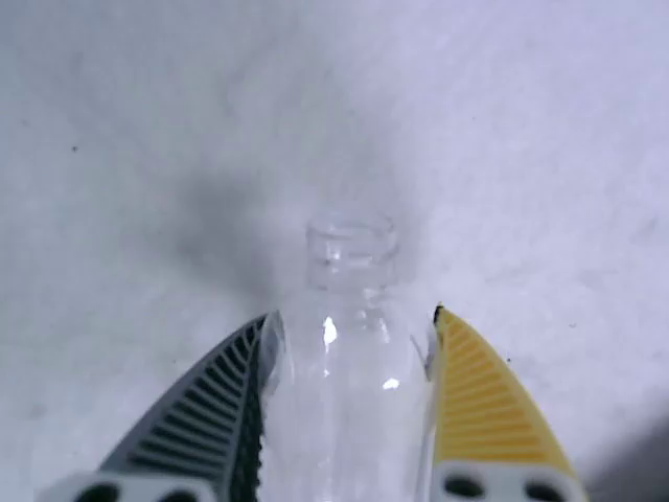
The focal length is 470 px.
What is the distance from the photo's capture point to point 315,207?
12.9 centimetres

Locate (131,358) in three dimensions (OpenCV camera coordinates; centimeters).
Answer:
(-5.7, 2.9, 13.2)

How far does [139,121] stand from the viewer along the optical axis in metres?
0.119

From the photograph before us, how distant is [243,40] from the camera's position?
0.117m

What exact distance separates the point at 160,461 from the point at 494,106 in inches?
4.58

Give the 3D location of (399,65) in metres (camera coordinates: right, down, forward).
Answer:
(0.017, -0.049, 0.124)

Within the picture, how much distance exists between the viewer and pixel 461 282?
140 millimetres

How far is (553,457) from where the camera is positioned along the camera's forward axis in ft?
0.271

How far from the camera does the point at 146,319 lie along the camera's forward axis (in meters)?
0.130

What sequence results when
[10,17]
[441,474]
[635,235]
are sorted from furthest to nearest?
[635,235], [10,17], [441,474]

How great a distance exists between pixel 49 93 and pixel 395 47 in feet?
0.284

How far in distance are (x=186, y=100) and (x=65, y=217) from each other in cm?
4.3

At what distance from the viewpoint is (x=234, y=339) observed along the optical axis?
0.376ft

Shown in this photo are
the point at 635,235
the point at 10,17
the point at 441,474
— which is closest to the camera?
the point at 441,474

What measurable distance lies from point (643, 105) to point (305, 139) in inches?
3.80

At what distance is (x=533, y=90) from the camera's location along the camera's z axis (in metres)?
0.130

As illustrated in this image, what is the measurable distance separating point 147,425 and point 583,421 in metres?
0.136

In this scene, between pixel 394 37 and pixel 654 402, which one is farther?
pixel 654 402

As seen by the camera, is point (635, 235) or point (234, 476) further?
point (635, 235)

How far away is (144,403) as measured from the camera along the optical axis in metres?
0.135

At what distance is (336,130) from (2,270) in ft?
0.308

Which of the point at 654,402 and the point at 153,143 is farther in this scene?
the point at 654,402

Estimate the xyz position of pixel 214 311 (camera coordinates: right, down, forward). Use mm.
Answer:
(-33, 16, 132)
